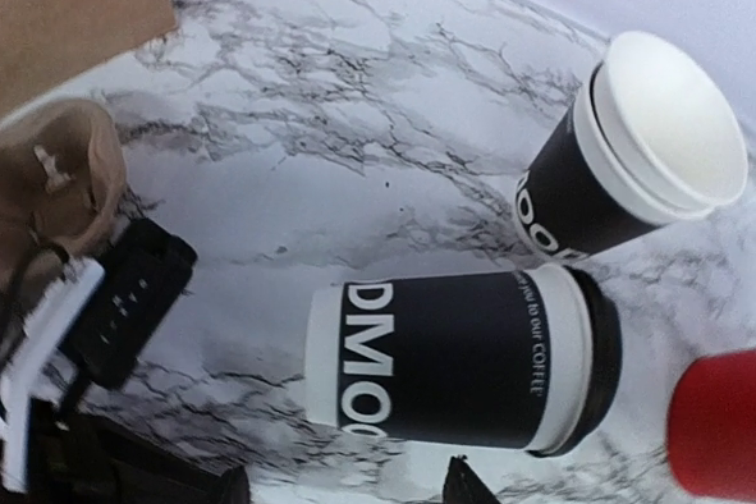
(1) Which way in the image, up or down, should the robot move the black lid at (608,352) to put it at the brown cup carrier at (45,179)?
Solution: up
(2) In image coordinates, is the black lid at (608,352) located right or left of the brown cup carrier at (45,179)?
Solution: right
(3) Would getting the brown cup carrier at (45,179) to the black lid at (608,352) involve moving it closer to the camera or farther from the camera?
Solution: closer
